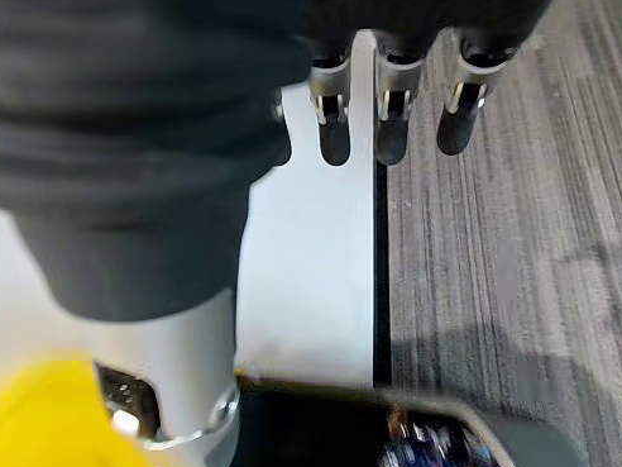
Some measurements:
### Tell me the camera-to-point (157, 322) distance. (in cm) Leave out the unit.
5.9

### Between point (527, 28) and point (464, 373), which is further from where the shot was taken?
point (464, 373)

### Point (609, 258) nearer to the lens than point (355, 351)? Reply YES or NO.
YES.

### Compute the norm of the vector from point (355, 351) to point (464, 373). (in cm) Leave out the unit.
17.1

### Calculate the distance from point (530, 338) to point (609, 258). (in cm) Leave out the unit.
15.4

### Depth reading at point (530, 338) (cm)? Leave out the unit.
57.3

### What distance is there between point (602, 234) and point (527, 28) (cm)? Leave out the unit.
61.2

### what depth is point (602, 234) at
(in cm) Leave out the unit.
56.1

